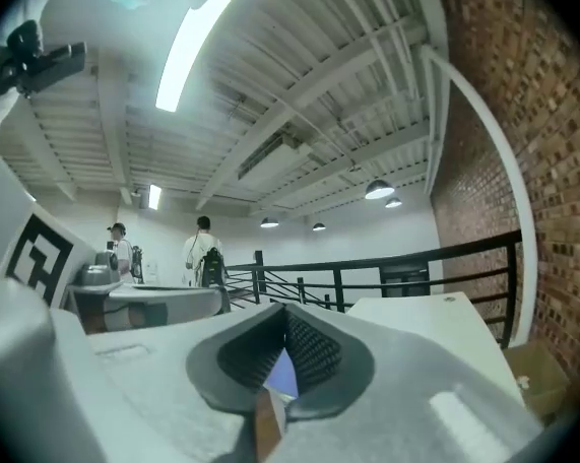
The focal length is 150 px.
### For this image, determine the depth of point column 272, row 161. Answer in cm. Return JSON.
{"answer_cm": 244.3}

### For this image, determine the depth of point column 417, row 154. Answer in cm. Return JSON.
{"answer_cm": 297.2}

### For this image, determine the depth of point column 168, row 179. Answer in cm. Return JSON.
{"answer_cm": 280.6}

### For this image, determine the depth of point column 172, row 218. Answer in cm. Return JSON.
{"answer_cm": 365.0}

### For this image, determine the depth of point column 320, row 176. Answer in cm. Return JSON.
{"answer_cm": 338.2}

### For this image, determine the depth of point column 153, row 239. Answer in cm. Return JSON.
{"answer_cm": 321.3}

